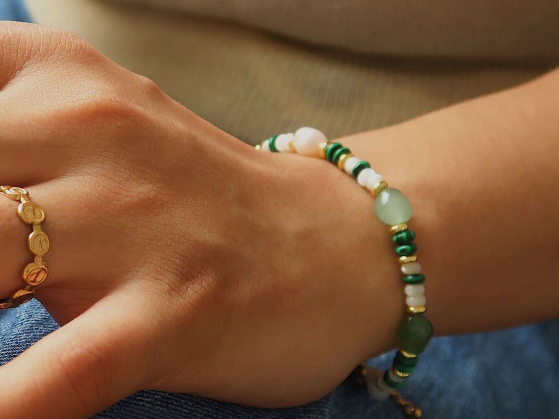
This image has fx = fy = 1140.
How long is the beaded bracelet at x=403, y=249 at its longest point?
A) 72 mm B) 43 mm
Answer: A
